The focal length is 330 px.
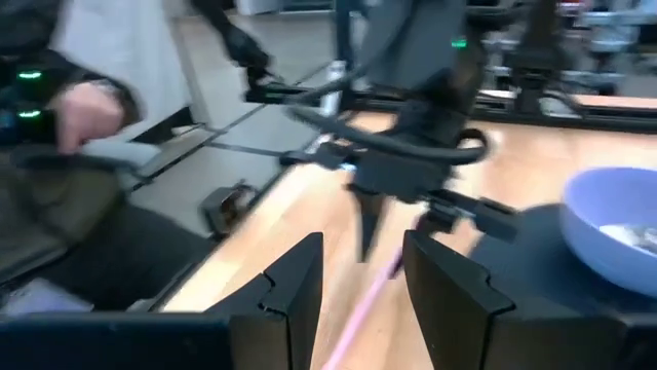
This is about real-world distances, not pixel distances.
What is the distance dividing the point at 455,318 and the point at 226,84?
416.1 centimetres

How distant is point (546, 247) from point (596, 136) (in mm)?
335

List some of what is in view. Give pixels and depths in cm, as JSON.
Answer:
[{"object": "bowl", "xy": [616, 226], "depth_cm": 34.9}]

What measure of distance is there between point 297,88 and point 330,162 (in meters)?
0.58

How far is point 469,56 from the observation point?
23.1 cm

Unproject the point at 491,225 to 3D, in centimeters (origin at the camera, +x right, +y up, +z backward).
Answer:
(12.4, -3.0, -25.6)

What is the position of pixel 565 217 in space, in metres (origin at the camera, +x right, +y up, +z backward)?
(0.229, -0.030, -0.321)

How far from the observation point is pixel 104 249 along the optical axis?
2.231ft

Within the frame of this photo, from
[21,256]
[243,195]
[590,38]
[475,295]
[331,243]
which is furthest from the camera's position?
[590,38]

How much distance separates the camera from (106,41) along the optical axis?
2242 millimetres

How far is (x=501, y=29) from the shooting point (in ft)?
0.77

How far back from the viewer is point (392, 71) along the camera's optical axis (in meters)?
0.21

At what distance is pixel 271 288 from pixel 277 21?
5906 millimetres

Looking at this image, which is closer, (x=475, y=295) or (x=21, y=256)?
(x=475, y=295)

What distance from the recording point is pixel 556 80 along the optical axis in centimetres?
58.3

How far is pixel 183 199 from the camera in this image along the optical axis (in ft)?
6.92

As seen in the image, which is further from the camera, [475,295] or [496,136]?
[496,136]

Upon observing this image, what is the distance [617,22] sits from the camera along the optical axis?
1653 mm
